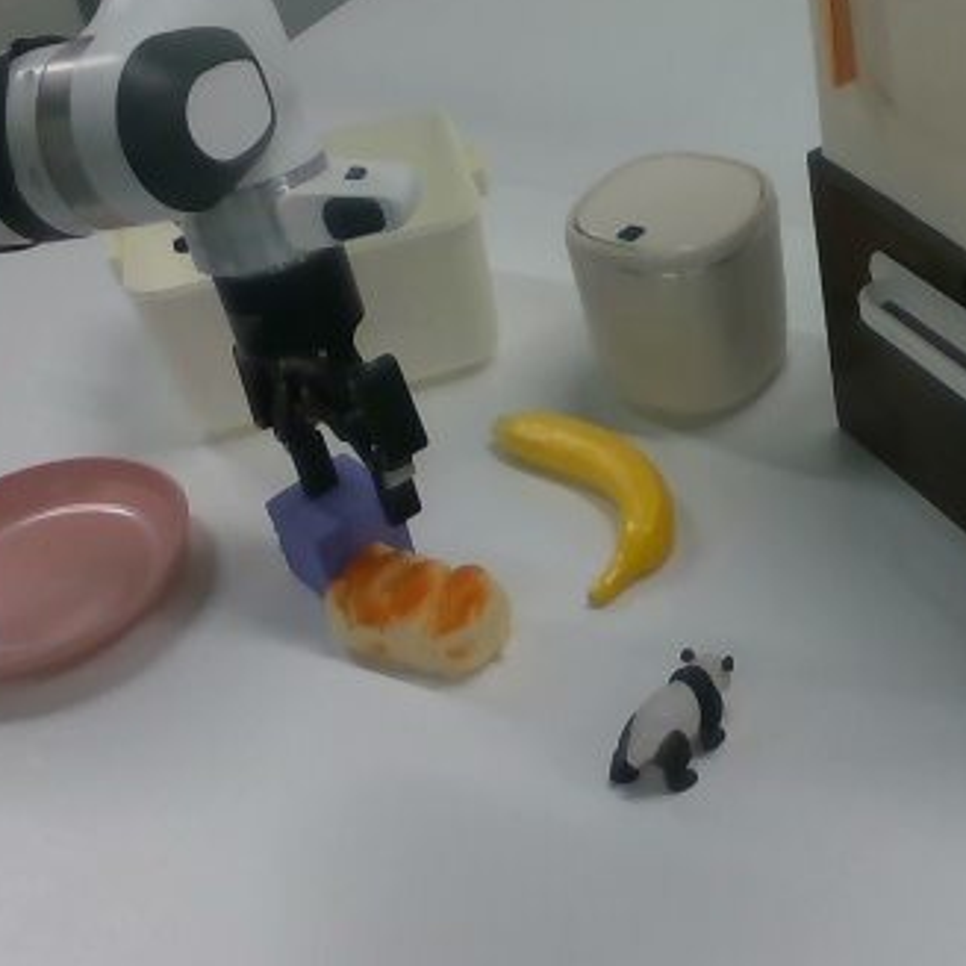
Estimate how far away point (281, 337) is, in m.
0.99
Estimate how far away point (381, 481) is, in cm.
102.2
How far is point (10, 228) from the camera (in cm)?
89.5
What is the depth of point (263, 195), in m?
0.96
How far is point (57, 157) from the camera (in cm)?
86.0
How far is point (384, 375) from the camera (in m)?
0.99
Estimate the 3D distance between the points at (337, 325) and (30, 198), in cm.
19.0
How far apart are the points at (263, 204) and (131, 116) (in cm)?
12.3
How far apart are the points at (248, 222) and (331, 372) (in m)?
0.10
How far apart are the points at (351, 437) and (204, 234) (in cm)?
14.1
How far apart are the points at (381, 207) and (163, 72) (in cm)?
15.1
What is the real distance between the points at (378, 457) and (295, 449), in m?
0.10
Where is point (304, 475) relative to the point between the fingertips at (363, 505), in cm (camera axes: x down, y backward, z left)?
-1.6, -2.0, 4.0
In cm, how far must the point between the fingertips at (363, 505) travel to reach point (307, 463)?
4.9
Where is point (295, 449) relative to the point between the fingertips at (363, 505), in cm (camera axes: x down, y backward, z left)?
-3.3, -1.4, 4.4
